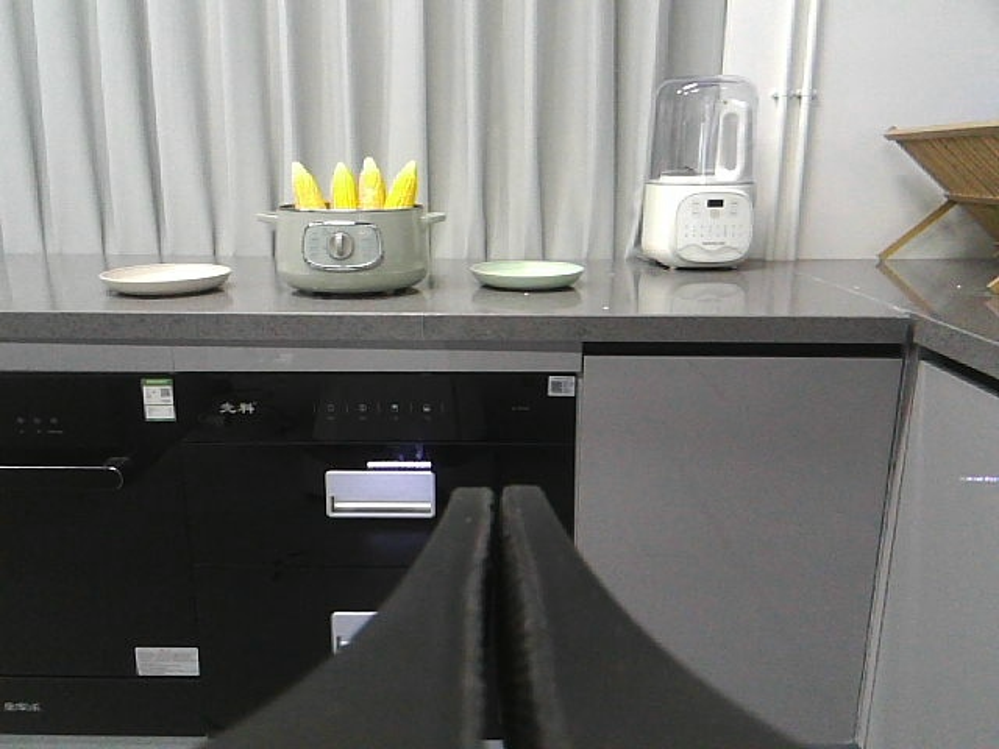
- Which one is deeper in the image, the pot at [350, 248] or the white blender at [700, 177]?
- The white blender lies farther out.
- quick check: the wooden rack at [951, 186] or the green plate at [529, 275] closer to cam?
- Should be the green plate.
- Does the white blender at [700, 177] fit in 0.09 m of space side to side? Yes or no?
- No.
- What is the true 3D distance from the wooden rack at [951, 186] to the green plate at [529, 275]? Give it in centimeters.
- roughly 91.0 cm
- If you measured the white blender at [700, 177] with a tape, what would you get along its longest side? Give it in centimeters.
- 36.1 cm.
